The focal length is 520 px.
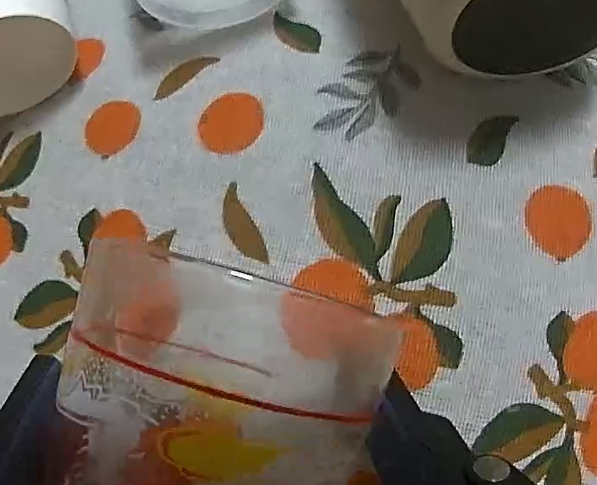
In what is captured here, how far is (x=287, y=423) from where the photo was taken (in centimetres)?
8.4

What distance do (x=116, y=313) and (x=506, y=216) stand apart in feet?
0.343

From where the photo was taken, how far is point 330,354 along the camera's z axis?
3.45 inches

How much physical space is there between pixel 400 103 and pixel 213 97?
59 mm

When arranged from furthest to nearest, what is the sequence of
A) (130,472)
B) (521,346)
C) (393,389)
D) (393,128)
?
(393,128), (521,346), (393,389), (130,472)

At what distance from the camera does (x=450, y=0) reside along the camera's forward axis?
107 mm

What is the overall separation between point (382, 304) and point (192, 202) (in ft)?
0.204

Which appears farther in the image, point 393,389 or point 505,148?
point 505,148

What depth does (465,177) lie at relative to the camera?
0.141 m

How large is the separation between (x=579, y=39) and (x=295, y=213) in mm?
98

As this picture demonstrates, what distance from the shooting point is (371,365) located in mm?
94

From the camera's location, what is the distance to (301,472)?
0.085 metres

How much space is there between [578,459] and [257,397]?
94mm

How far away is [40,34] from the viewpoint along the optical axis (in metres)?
0.141

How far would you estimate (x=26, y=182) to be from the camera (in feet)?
0.532

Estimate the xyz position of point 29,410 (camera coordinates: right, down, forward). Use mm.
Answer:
(-49, 32, 84)

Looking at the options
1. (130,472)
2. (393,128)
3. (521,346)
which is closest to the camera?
(130,472)

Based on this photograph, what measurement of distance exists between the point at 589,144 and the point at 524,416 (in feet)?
0.264

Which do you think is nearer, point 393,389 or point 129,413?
point 129,413

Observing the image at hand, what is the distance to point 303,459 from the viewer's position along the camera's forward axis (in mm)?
85

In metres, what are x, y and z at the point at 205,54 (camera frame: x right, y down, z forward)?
(-0.030, -0.064, 0.166)

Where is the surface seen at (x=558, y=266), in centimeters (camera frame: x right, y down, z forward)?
(7.2, 0.7, 13.0)

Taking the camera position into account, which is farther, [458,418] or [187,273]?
[458,418]
